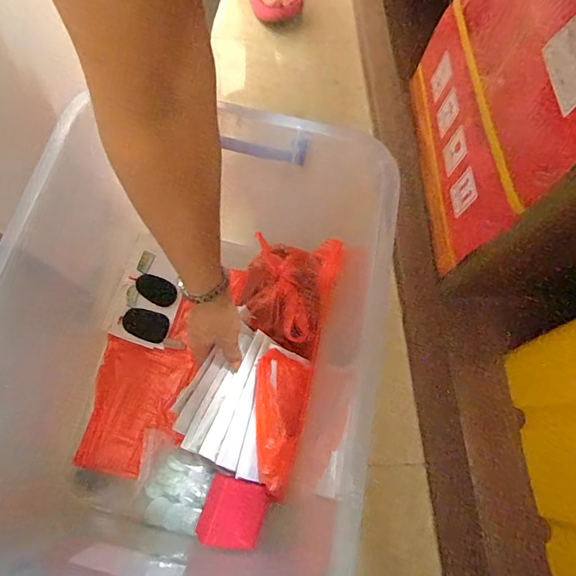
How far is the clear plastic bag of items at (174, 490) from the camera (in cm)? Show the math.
Endpoints: (177, 444), (152, 527)
Physical span ≈ 10.5 cm
Span in pixels = sqrt((177 - 152)^2 + (527 - 444)^2) = 87 px
Focal length ≈ 430 px
Distance from the camera = focal length * physical span / span in pixels = 430 * 10.5 / 87 = 51.9 cm
